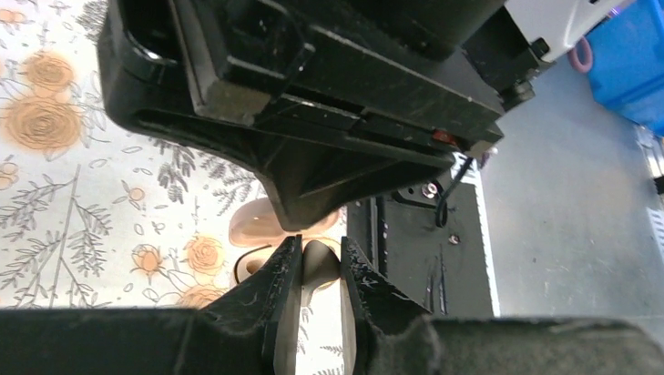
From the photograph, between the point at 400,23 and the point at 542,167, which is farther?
the point at 542,167

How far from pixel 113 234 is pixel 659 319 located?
0.627 metres

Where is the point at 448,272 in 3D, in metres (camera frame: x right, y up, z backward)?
(0.110, -0.080, -0.368)

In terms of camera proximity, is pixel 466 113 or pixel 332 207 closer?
pixel 466 113

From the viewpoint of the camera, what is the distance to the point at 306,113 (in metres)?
0.080

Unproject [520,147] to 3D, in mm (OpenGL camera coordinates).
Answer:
(237, 50, -496)

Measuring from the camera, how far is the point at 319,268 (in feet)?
0.454

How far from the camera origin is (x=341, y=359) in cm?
29.5

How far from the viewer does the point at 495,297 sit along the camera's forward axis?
38.4 centimetres

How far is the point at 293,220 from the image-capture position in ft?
0.516

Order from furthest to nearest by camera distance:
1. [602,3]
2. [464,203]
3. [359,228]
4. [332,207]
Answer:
[464,203] > [359,228] > [602,3] > [332,207]

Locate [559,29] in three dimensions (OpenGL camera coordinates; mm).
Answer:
(156, 108, -272)

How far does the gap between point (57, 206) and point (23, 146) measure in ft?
0.152

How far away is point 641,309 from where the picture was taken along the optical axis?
0.488 meters

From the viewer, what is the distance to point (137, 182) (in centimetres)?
27.7

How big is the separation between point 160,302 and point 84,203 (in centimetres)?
8.4

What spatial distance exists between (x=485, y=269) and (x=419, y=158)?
31.6cm

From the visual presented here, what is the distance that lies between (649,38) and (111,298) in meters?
0.733

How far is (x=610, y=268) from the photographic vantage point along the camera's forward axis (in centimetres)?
48.9

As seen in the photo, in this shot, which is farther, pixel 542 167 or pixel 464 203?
pixel 542 167

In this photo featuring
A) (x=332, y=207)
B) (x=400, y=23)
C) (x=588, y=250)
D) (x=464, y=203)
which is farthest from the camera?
(x=588, y=250)

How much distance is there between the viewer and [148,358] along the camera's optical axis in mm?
31
